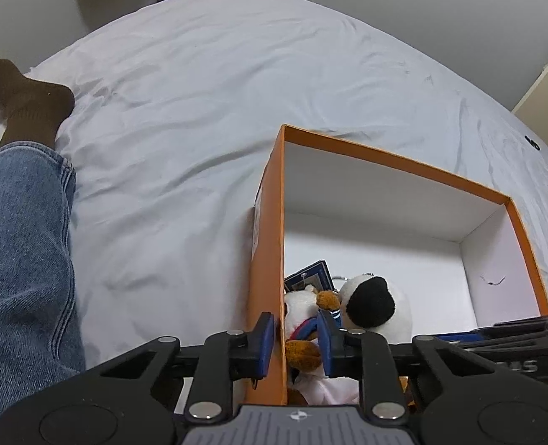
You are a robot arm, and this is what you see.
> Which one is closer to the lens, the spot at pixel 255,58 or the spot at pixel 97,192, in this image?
spot at pixel 97,192
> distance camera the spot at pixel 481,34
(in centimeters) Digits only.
132.1
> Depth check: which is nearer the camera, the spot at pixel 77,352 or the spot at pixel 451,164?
spot at pixel 77,352
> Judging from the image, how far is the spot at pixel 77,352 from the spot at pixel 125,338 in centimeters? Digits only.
5.1
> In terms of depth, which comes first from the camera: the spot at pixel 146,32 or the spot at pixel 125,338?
spot at pixel 125,338
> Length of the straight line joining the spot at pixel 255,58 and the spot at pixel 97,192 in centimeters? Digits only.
40.9
